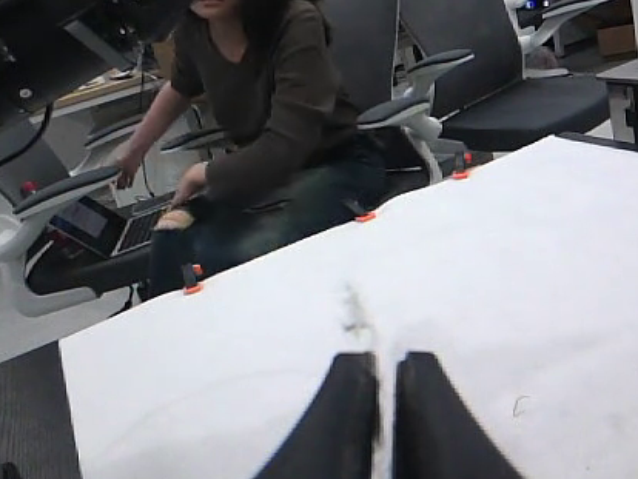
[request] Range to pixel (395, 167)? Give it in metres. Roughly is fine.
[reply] 1.97 metres
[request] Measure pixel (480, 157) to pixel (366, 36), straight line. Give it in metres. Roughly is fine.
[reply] 0.49 metres
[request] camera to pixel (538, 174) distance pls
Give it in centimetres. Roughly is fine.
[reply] 82 centimetres
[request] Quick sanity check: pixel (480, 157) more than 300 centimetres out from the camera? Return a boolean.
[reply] false
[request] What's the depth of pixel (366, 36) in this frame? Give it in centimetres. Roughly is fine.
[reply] 203 centimetres
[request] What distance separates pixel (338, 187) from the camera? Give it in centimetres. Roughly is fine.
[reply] 170 centimetres
